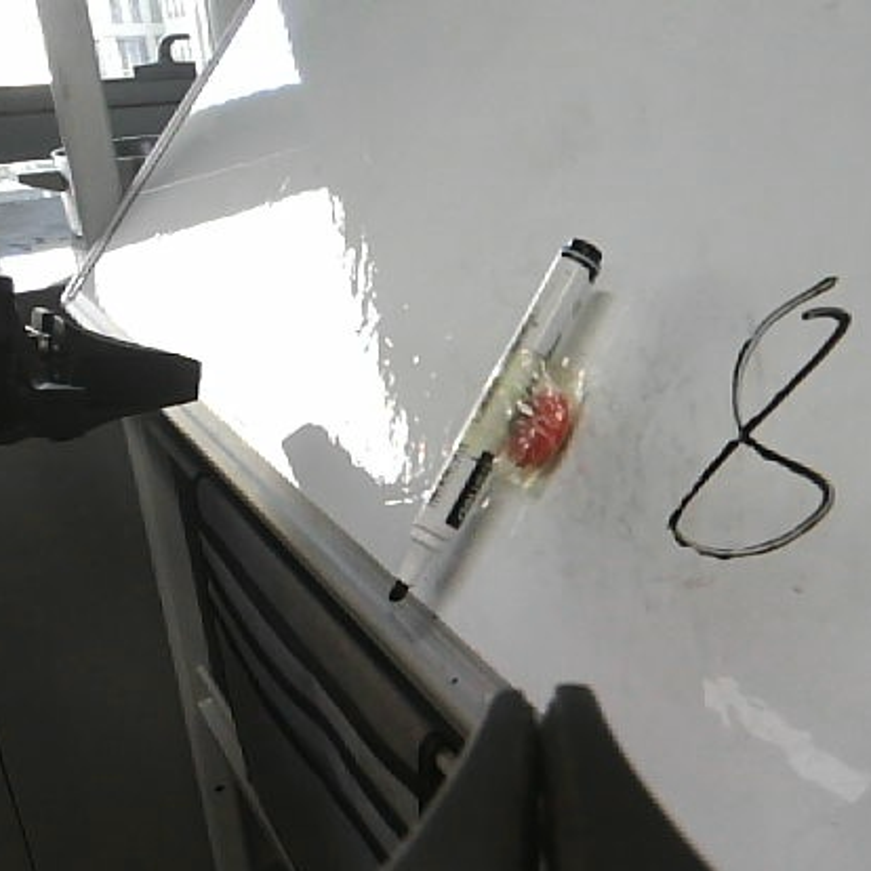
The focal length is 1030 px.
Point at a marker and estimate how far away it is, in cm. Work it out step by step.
Position in the image: (566, 285)
Opposite edges: (396, 600), (589, 245)
Size in the image = sqrt((589 - 396)^2 + (600 - 245)^2) = 404 px
Physical size: about 14.7 cm
Distance from the camera = focal length * physical size / size in the image = 1030 * 14.7 / 404 = 37.5 cm
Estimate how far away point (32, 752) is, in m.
1.045
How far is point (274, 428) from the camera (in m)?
0.522
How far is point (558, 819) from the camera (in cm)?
8.4
